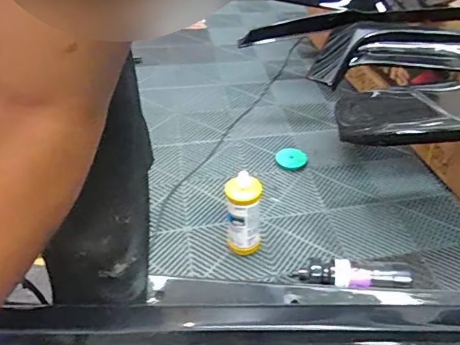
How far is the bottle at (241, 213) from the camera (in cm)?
110.0
